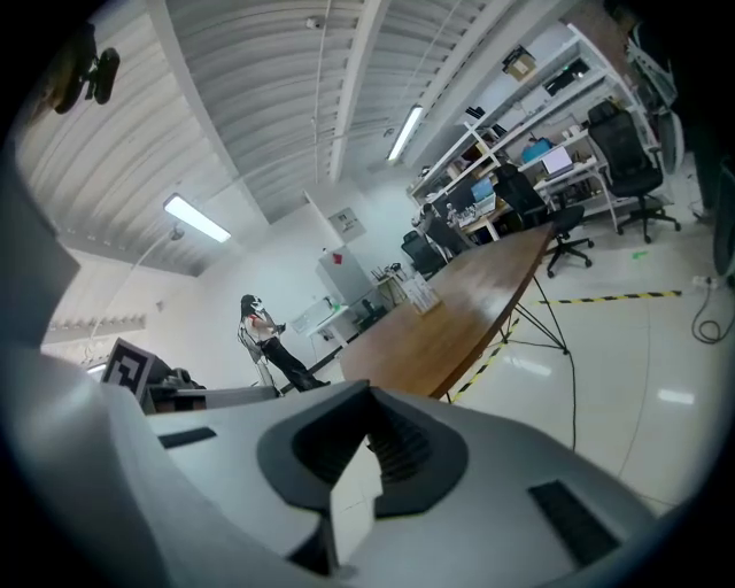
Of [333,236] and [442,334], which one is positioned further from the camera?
[333,236]

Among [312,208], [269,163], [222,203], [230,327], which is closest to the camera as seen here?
[269,163]

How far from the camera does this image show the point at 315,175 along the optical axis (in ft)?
8.81

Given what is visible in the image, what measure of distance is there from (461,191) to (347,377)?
2.89m

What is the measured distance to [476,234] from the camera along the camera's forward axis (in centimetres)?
182.3

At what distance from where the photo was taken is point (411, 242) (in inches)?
121.41

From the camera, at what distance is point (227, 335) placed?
2552 millimetres

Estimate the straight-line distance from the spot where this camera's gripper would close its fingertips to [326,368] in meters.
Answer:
3.02

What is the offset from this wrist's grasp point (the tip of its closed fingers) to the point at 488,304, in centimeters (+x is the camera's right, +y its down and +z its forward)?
(32.3, -2.0, 29.0)

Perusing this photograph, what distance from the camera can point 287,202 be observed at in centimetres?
290.8

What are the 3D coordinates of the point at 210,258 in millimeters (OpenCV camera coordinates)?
(-2869, -615, 2538)

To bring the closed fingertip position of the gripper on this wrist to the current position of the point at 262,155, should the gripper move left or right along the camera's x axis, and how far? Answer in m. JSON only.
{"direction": "left", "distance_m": 1.284}

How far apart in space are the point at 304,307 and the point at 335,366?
112.5cm

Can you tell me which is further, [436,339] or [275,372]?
[275,372]

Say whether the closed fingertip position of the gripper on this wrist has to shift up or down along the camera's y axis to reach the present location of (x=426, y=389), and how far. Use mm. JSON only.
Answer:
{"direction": "down", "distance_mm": 131}

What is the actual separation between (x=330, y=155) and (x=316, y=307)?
248.7cm

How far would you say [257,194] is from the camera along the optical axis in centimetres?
222.8

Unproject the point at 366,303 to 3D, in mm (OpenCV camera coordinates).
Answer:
(4, 152, 2289)

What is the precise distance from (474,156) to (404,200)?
1652mm

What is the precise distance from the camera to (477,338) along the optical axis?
1.069 ft

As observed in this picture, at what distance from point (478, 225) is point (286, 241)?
295.0 centimetres

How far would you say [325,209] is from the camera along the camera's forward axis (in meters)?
2.92

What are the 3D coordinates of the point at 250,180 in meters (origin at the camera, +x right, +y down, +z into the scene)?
(-1.599, -1.544, 1.898)

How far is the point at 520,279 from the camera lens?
37.9 cm

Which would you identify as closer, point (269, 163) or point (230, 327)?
point (269, 163)

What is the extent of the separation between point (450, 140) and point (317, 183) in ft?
10.33

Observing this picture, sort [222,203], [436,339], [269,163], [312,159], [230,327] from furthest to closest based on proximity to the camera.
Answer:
1. [230,327]
2. [312,159]
3. [222,203]
4. [269,163]
5. [436,339]
